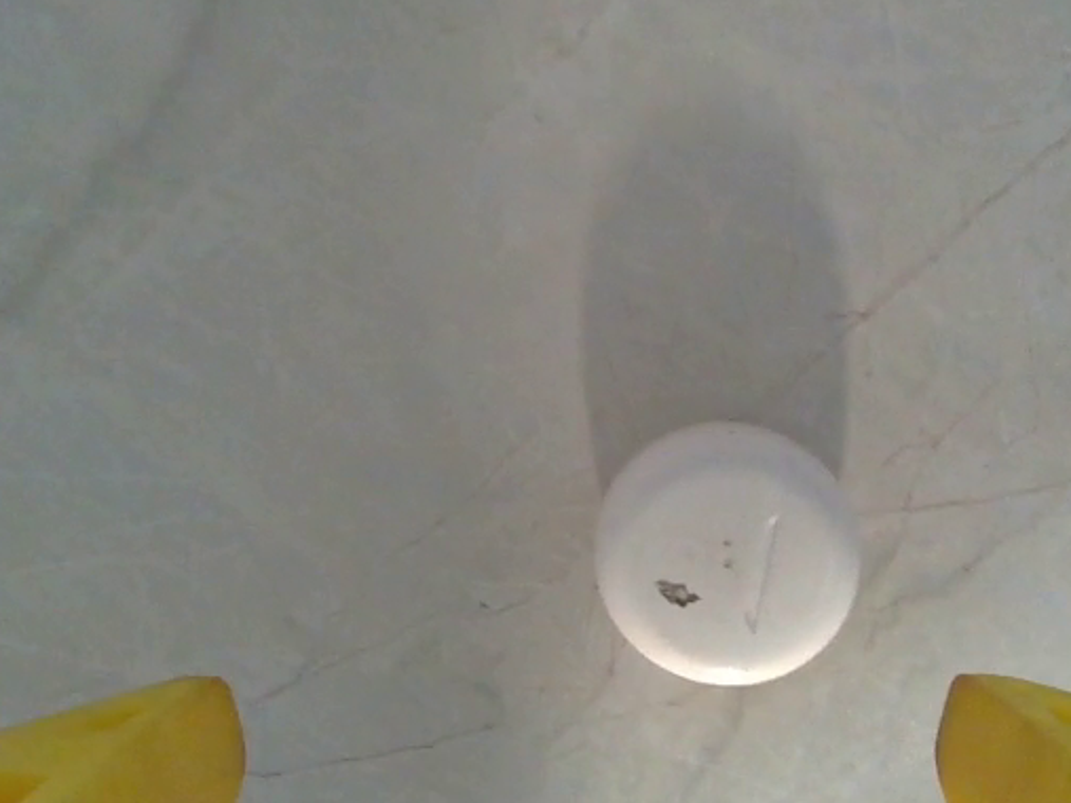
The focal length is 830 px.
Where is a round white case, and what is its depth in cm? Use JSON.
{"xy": [727, 554], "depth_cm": 14.9}
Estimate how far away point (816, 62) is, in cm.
16.4
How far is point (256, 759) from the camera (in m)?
0.183
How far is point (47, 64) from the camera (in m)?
0.182
